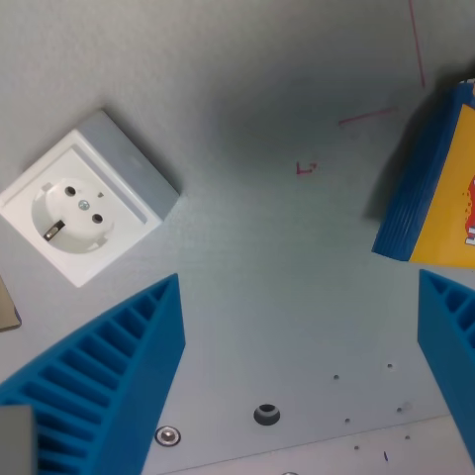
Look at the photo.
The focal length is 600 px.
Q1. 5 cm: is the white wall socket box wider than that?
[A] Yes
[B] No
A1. [A] Yes

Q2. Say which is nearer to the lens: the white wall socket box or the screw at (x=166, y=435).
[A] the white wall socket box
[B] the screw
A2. [A] the white wall socket box

